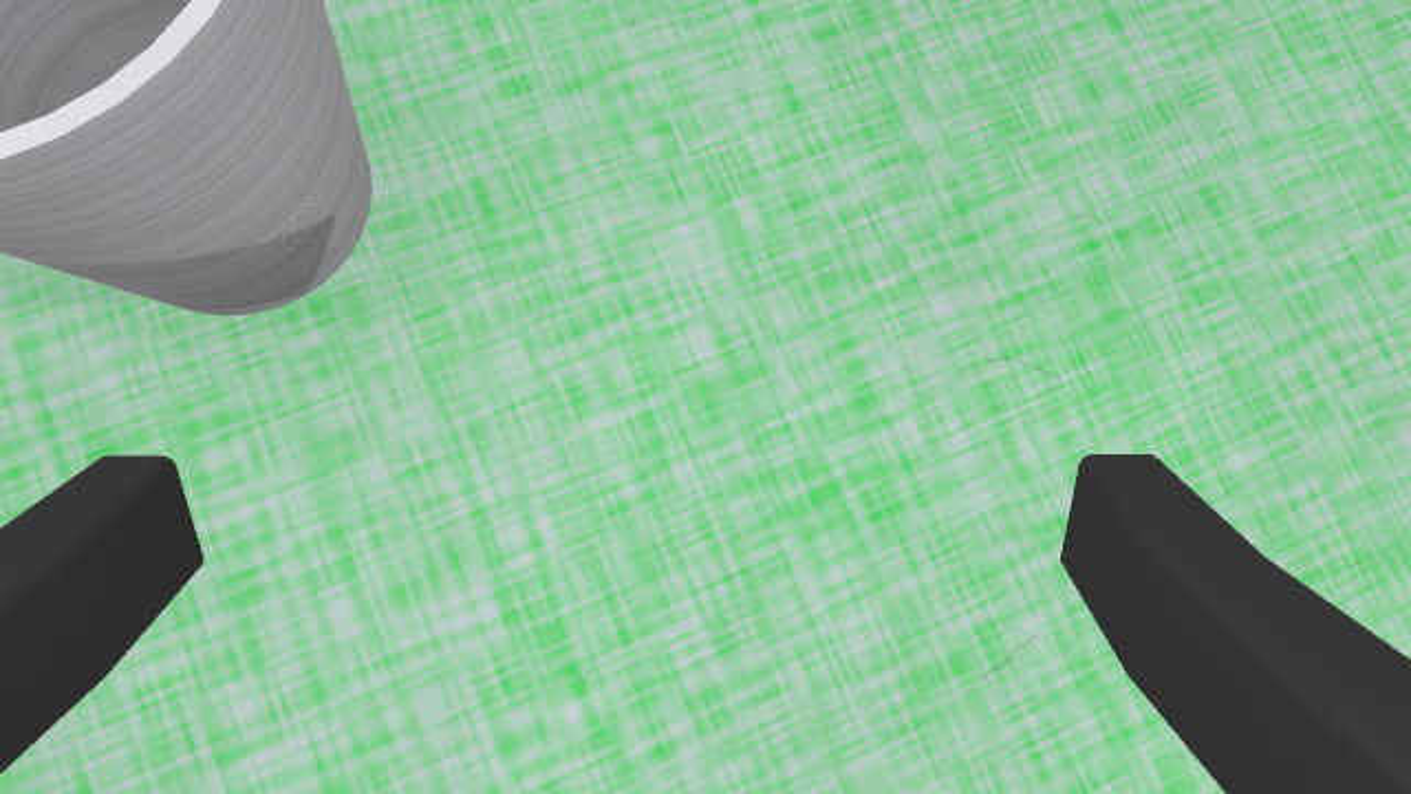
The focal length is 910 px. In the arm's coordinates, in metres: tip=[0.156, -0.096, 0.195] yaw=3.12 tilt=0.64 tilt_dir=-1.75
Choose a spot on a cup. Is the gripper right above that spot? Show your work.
Cup: pixel (179, 148)
Going straight down, the gripper lands at: (617, 535)
Offset right in the picture ≈ -0.059 m
Offset up in the picture ≈ 0.048 m
Picture right, in the arm's axes = (cos(yaw), sin(yaw)) = (cos(3.12), sin(3.12)) = (-1.000, 0.022)
Picture up, in the arm's axes = (-sin(yaw), cos(yaw)) = (-0.022, -1.000)
Move = offset right × picture right + offset up × picture up = -0.059 × (-1.000, 0.022) + 0.048 × (-0.022, -1.000) = (0.058, -0.049) m
Goal = tip + move = (0.156, -0.096) + (0.058, -0.049) = (0.214, -0.145) m
Length of the move = √(0.058² + (-0.049)²) = 0.076 m
Lined up (within 0.02 m)? 0.076 ≥ 0.02, so no
